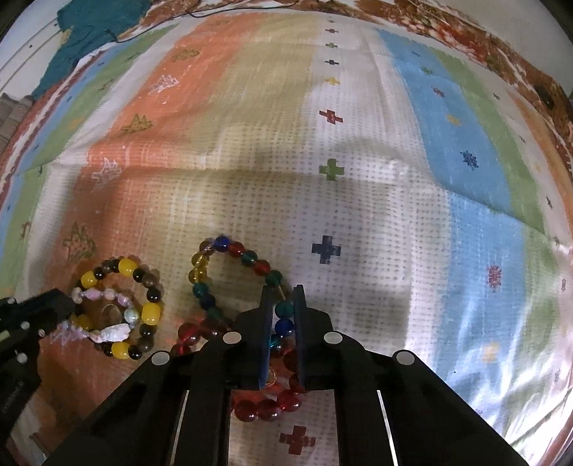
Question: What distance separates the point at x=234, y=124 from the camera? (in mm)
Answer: 168

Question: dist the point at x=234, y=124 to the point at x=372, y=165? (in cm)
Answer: 11.0

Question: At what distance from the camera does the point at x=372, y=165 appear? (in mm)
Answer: 148

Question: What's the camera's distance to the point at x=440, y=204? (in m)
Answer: 0.133

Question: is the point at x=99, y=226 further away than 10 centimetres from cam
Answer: yes

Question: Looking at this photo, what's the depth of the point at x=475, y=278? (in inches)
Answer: 4.8

